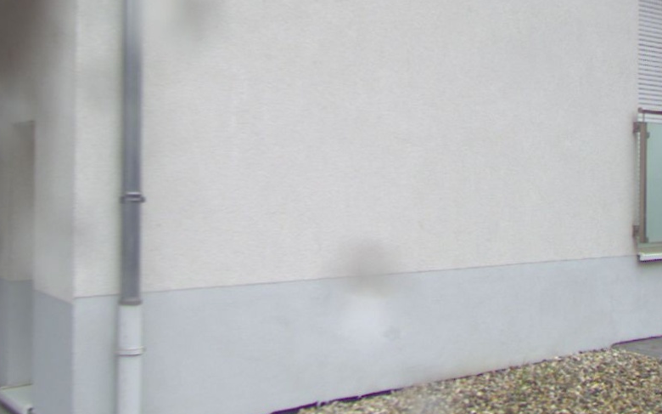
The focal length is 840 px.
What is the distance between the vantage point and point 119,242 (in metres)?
4.22

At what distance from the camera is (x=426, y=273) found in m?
5.61

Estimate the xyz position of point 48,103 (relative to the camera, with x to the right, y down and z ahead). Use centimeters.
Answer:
(-152, -53, 438)

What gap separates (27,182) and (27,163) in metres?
0.10

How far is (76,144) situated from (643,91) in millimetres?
5136

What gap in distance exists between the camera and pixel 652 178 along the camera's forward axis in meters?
6.99

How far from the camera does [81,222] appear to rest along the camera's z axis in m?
4.09

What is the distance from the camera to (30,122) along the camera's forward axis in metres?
4.68

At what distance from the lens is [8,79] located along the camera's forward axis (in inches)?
194

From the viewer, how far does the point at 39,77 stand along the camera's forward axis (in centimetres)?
447

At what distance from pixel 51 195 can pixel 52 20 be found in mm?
891

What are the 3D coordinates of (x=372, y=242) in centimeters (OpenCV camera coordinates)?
(24, 21, 528)

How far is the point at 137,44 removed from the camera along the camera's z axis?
4071 millimetres

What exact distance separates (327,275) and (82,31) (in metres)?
1.98

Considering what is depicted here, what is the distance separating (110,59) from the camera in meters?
4.15

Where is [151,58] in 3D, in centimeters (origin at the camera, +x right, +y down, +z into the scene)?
(-95, -75, 431)

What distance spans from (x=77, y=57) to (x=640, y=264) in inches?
194
